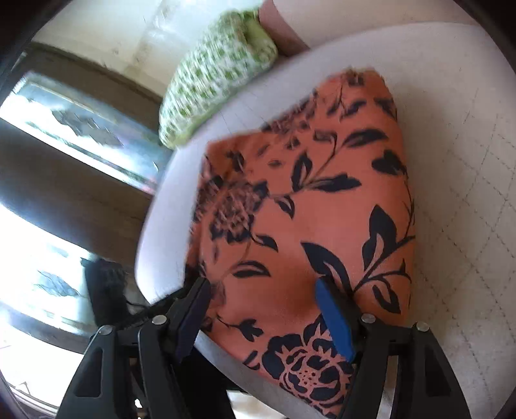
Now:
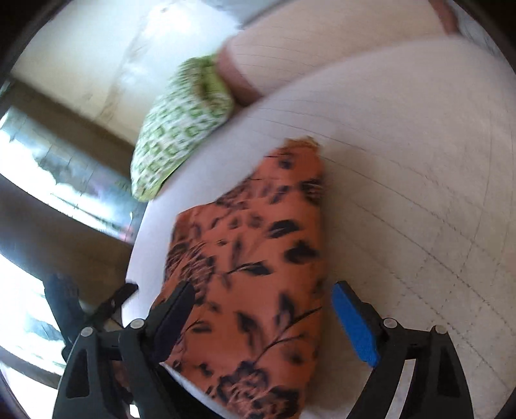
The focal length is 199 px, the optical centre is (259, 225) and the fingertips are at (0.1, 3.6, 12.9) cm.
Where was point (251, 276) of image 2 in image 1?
[323, 194]
